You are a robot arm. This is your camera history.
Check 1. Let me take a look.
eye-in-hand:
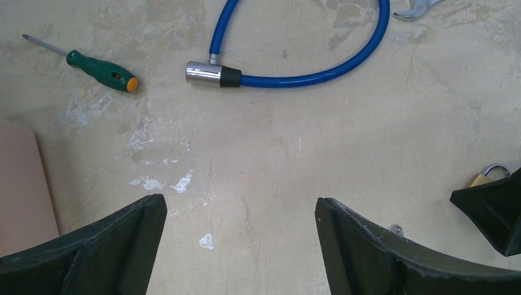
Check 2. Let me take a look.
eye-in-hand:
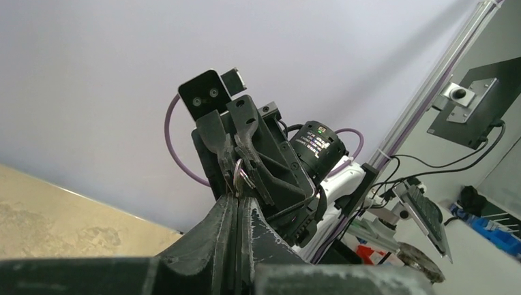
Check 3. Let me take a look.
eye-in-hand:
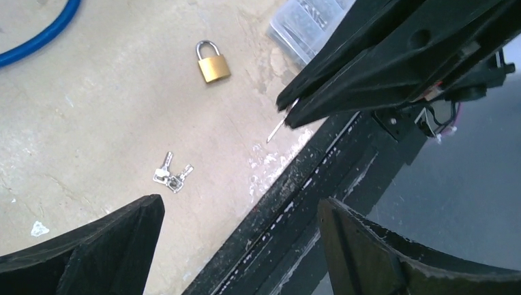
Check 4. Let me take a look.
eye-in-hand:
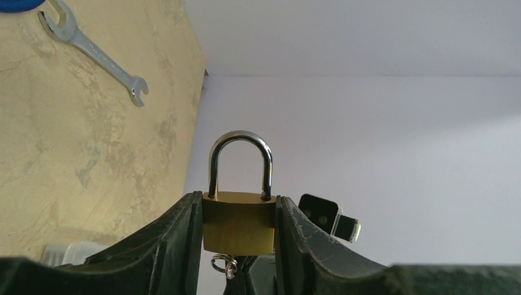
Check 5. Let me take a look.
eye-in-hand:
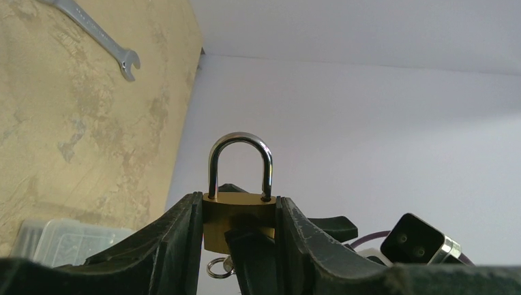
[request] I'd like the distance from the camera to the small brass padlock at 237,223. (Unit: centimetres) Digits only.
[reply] 14
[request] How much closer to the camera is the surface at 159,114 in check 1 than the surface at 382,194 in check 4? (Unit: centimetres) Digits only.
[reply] 39
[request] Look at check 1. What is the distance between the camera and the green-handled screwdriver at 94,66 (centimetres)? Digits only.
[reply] 32
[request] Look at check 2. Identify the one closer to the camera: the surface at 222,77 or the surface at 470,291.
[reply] surface at 222,77
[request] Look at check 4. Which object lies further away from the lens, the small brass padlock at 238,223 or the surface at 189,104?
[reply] surface at 189,104
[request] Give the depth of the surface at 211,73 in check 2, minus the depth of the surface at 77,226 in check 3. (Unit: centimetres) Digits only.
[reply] -6
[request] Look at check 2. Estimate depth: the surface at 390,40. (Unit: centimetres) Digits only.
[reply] 69
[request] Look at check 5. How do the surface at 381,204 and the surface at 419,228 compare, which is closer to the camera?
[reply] surface at 419,228
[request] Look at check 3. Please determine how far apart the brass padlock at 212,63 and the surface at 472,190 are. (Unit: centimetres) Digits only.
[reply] 52
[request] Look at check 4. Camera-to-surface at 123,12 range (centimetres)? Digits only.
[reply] 46
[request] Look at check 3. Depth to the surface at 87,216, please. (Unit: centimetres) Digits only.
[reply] 34
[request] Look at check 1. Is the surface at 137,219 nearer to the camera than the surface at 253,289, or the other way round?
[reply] surface at 137,219
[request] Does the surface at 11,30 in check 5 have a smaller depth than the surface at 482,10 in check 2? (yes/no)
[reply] Yes
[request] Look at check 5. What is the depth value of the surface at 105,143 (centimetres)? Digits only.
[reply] 44
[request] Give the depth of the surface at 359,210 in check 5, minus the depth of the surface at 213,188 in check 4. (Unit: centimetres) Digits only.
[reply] 56
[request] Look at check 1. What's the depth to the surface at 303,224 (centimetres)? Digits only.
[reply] 32
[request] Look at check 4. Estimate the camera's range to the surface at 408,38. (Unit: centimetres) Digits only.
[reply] 74
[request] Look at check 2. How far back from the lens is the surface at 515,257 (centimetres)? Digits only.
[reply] 220
